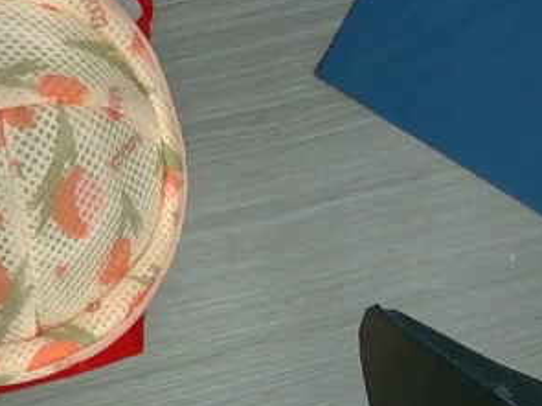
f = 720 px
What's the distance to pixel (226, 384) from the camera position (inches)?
14.4in
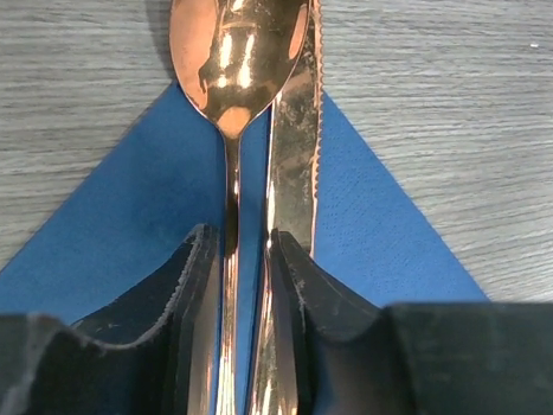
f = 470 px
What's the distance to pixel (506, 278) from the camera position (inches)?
9.1in
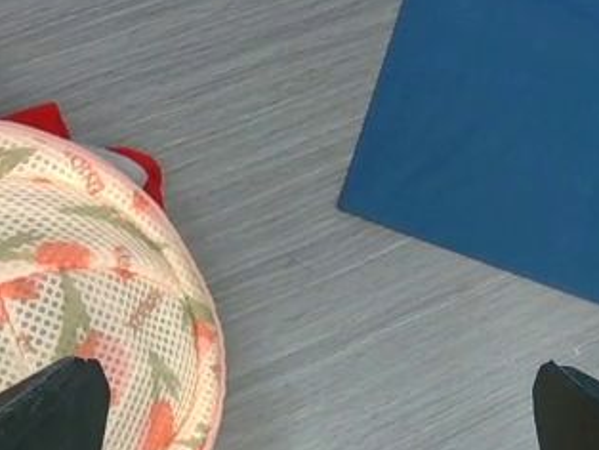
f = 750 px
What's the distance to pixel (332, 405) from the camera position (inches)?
14.0in
